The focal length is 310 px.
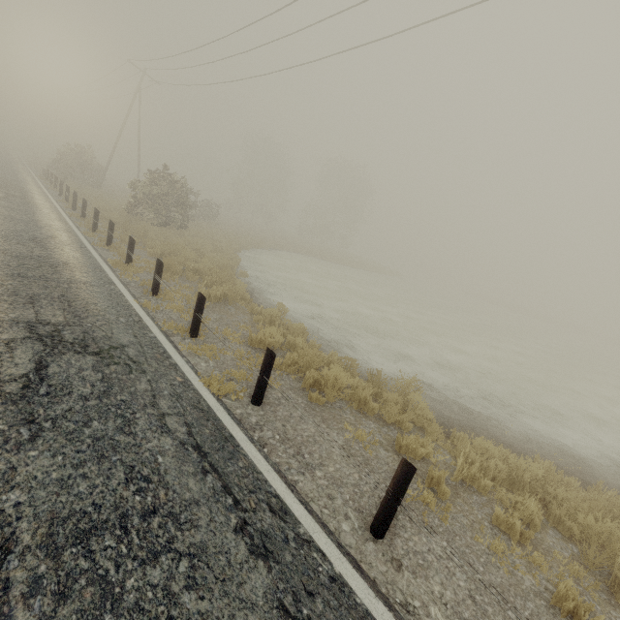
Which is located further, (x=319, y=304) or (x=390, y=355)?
(x=319, y=304)

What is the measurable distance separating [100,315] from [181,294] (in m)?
3.10

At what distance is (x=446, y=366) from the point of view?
38.4 feet

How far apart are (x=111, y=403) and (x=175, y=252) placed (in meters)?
10.2

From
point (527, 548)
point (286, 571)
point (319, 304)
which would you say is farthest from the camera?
point (319, 304)

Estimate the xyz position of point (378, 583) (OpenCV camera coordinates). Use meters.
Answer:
(0.67, 2.67, 3.02)

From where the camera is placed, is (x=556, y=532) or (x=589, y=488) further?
(x=589, y=488)

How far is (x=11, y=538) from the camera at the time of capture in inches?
90.6

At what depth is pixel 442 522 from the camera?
160 inches

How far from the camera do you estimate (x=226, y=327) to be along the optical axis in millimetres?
7785

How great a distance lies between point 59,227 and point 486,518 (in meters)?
15.3

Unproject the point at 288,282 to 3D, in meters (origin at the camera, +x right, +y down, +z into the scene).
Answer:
(-1.26, -1.59, 17.86)

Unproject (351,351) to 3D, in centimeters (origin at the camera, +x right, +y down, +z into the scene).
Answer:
(132, 132, 996)

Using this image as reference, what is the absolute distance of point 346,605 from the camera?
2.64m

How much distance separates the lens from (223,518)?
9.82 feet

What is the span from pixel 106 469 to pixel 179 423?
100cm

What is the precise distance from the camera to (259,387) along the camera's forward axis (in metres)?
5.10

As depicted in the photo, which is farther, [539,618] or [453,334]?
[453,334]

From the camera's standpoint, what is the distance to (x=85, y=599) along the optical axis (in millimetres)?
2121

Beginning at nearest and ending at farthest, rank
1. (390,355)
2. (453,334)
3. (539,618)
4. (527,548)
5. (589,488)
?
1. (539,618)
2. (527,548)
3. (589,488)
4. (390,355)
5. (453,334)

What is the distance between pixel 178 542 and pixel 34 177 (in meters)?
31.4
